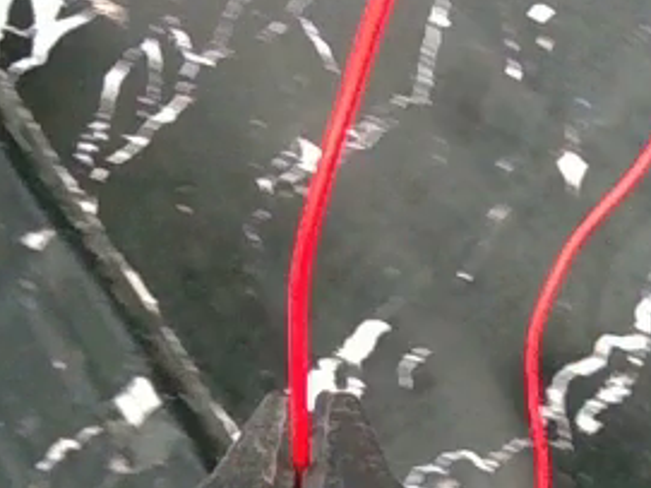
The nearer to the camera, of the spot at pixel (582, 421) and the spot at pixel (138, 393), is the spot at pixel (582, 421).
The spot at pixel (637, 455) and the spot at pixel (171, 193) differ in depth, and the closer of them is the spot at pixel (637, 455).
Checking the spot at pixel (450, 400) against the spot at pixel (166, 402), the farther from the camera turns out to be the spot at pixel (166, 402).
